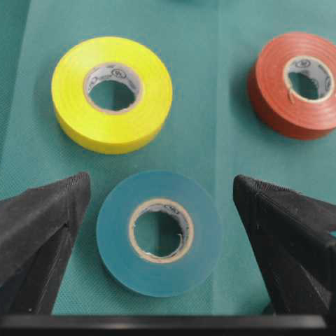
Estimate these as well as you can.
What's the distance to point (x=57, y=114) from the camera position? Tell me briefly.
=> Roughly 26.2 cm from the viewpoint.
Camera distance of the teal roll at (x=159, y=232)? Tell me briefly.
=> Approximately 26.7 cm.
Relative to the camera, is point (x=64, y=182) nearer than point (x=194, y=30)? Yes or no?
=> yes
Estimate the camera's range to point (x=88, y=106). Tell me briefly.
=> 26.4 cm.
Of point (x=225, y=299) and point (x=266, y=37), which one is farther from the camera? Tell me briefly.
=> That would be point (x=266, y=37).
